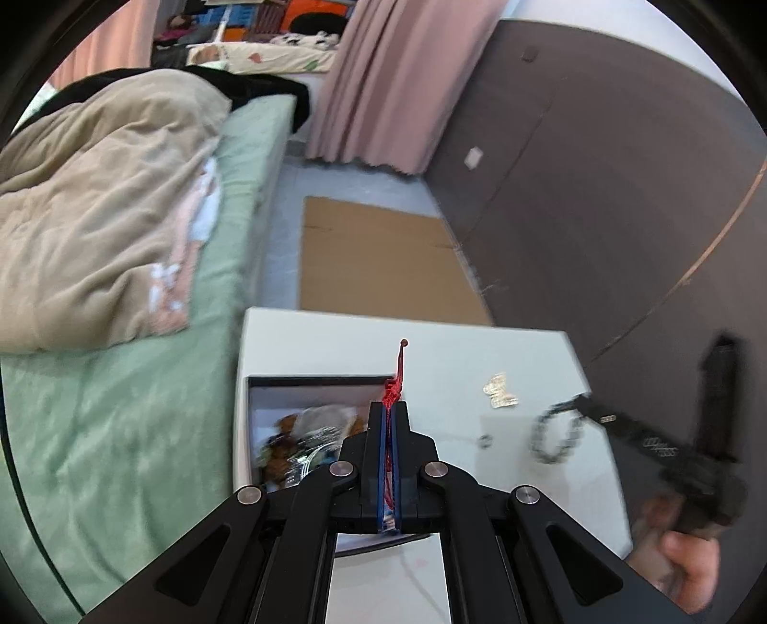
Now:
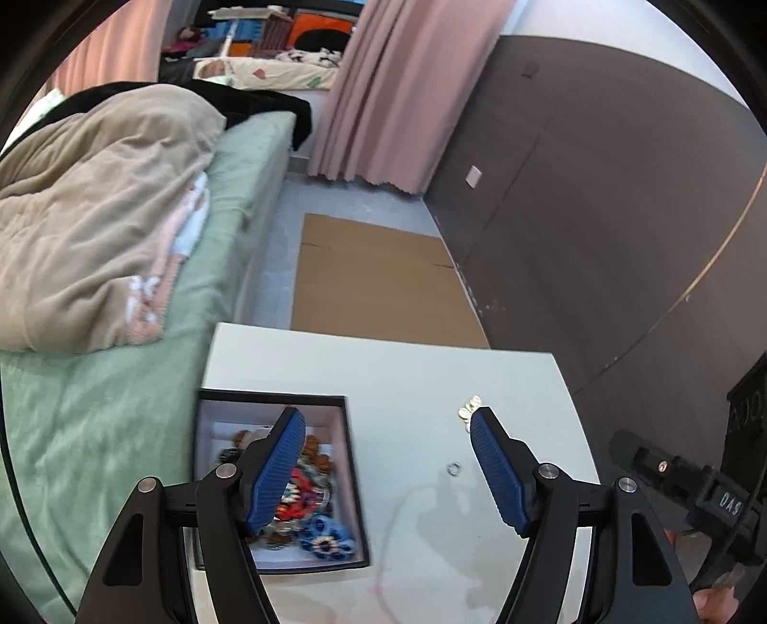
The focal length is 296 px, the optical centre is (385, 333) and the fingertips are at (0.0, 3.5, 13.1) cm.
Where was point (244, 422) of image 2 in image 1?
[287, 406]
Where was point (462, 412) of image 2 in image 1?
[486, 388]
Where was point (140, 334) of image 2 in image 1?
[165, 324]
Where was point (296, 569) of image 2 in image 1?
[337, 552]
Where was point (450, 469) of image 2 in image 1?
[482, 441]
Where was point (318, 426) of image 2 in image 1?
[362, 405]
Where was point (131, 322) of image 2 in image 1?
[155, 312]
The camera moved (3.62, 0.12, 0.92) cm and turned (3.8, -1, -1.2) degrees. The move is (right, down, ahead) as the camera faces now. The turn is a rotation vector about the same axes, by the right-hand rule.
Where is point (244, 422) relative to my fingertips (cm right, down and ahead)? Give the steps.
In image 1: (287, 406)
Lens distortion: too large to triangulate
Depth ≈ 19.8 cm
Right of the camera ≈ -10.6 cm
Down from the camera ≈ 6.7 cm
From the fingertips = (right, down, depth) − fingertips = (-10.6, 6.7, 19.8) − (0.0, 3.5, 13.1) = (-10.6, 3.2, 6.7) cm
Is that point where the fingertips would close? no
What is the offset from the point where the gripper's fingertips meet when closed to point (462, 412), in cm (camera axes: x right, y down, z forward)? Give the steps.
In image 1: (486, 388)
Lens distortion: too large to triangulate
Depth ≈ 28.9 cm
Right of the camera ≈ 7.8 cm
Down from the camera ≈ 8.0 cm
From the fingertips = (right, down, depth) − fingertips = (7.8, 8.0, 28.9) − (0.0, 3.5, 13.1) = (7.8, 4.5, 15.8) cm
Is that point where the fingertips would close? no
